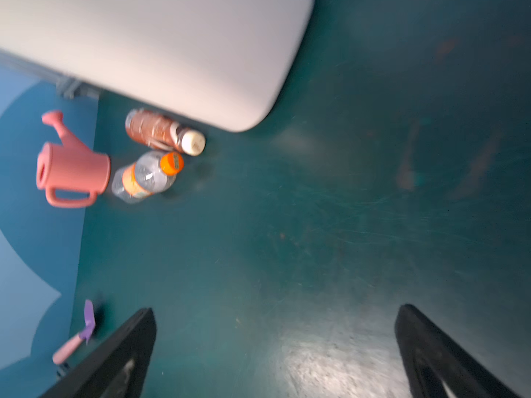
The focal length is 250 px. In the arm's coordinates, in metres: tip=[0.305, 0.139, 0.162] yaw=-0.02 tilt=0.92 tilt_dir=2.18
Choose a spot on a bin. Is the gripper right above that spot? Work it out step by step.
Bin: at (144, 34)
Going straight down, the gripper lands at: (374, 276)
Offset right in the image ≈ -0.093 m
Offset up in the image ≈ 0.159 m
Image right, in the arm's axes = (cos(yaw), sin(yaw)) = (cos(-0.02), sin(-0.02)) = (1.000, -0.020)
Image up, in the arm's axes = (-sin(yaw), cos(yaw)) = (0.020, 1.000)
Move = offset right × image right + offset up × image up = -0.093 × (1.000, -0.020) + 0.159 × (0.020, 1.000) = (-0.090, 0.161) m
Goal = tip + move = (0.305, 0.139) + (-0.090, 0.161) = (0.215, 0.300) m
Distance to move = √((-0.090)² + 0.161²) = 0.184 m
Lined up (within 0.02 m)? 0.184 ≥ 0.02, so no
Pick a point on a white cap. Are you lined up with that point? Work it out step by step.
White cap: at (193, 143)
Going straight down, the gripper lands at: (374, 276)
Offset right in the image ≈ -0.232 m
Offset up in the image ≈ 0.160 m
Image right, in the arm's axes = (cos(yaw), sin(yaw)) = (cos(-0.02), sin(-0.02)) = (1.000, -0.020)
Image up, in the arm's axes = (-sin(yaw), cos(yaw)) = (0.020, 1.000)
Move = offset right × image right + offset up × image up = -0.232 × (1.000, -0.020) + 0.160 × (0.020, 1.000) = (-0.229, 0.165) m
Goal = tip + move = (0.305, 0.139) + (-0.229, 0.165) = (0.076, 0.304) m
Distance to move = √((-0.229)² + 0.165²) = 0.282 m
Lined up (within 0.02 m)? 0.282 ≥ 0.02, so no
